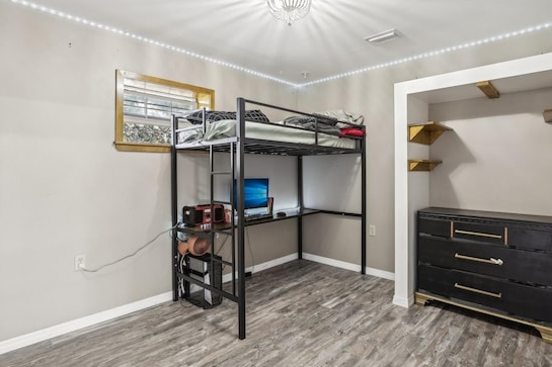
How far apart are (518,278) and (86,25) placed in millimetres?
3874

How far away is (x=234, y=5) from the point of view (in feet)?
7.36

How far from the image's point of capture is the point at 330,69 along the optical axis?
3684 mm

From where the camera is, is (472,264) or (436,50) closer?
(472,264)

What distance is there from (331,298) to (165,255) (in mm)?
1652

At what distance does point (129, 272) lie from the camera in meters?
2.81

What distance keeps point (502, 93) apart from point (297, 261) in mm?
2985

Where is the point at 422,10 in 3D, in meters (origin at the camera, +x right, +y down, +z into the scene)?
(1.10, -1.30, 2.29)

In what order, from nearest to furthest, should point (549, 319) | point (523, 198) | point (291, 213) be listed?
point (549, 319) → point (523, 198) → point (291, 213)

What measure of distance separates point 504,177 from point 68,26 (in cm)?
385

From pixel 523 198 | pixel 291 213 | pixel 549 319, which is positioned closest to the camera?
pixel 549 319

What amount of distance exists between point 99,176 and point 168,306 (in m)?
1.32

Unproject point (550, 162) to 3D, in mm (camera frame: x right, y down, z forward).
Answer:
(2276, -178, 2568)

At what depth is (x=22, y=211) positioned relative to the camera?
2.29m

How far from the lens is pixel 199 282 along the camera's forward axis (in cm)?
281

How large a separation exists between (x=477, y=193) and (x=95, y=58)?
358 cm

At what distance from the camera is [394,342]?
2.31 m

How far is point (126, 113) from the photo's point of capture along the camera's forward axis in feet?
9.20

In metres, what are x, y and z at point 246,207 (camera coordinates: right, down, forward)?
(-0.33, 0.27, 3.55)

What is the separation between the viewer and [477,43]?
113 inches

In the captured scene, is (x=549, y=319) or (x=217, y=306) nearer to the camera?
(x=549, y=319)

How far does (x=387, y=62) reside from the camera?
3435 mm

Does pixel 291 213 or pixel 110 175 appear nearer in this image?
pixel 110 175
